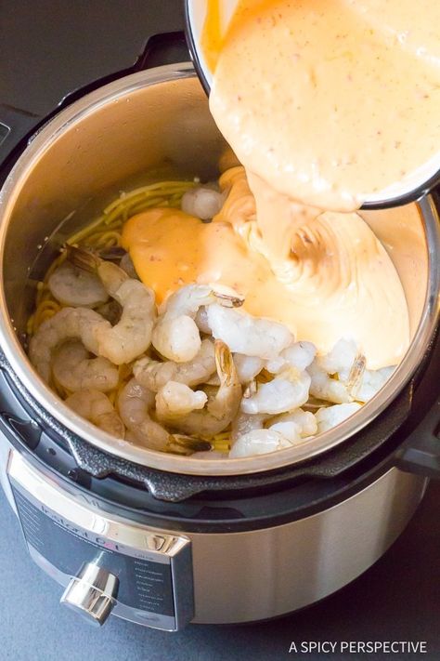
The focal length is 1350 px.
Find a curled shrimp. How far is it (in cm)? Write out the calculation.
Position in the image: (131, 306)
Edge pixels: (85, 250), (137, 355)
Size in the image = √((137 - 85)² + (355 - 250)²) = 117 px
Physical size ≈ 6.2 cm
Depth = focal length · physical size / size in the image = 1350 · 6.2 / 117 = 71.5 cm
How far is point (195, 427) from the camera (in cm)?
69.7
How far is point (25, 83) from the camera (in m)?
0.706
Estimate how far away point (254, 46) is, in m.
0.629
